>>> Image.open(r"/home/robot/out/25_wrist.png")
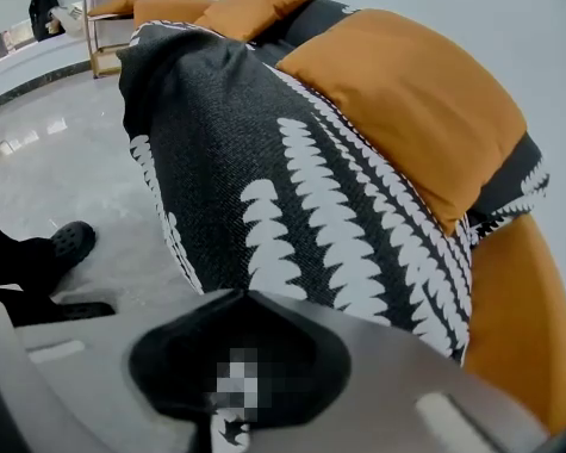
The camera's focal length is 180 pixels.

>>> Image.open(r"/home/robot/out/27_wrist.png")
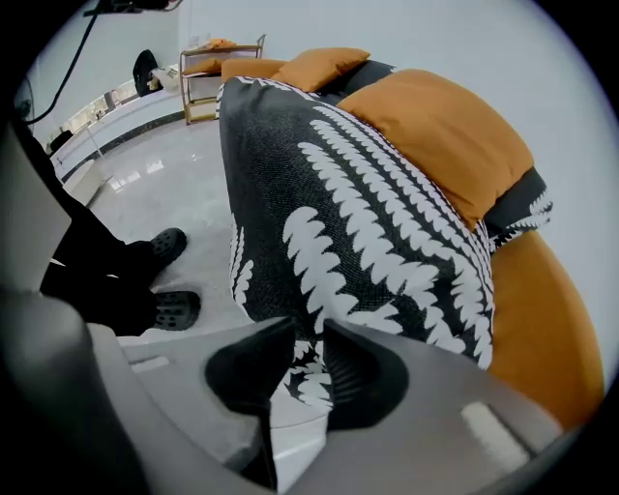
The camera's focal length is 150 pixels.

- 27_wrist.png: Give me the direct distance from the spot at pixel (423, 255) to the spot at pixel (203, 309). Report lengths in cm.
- 55.4cm
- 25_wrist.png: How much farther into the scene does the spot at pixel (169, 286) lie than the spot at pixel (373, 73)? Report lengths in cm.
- 15.3cm
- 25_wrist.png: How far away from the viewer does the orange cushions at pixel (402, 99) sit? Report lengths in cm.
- 25.6cm
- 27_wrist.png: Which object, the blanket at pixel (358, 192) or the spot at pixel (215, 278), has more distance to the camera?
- the spot at pixel (215, 278)
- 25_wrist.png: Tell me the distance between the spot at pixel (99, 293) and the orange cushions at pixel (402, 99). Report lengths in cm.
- 81.7cm
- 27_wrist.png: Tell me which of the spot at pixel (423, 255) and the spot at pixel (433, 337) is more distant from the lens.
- the spot at pixel (423, 255)
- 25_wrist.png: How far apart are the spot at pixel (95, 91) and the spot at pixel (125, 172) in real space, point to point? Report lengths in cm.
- 91.7cm
